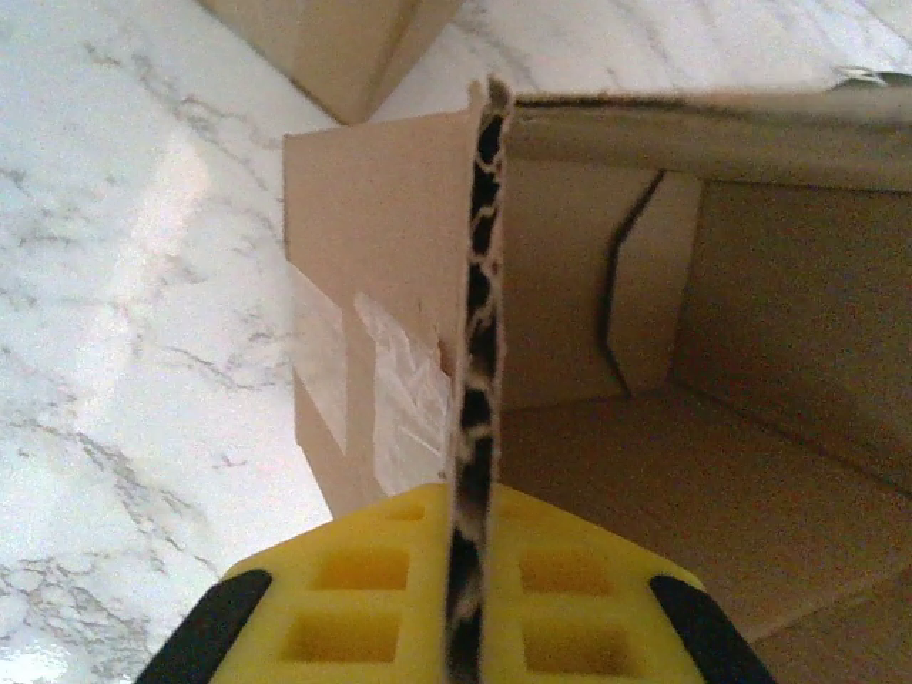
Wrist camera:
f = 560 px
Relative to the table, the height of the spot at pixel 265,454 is 0.000 m.
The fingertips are 0.196 m off the table.
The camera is 0.287 m above the table.
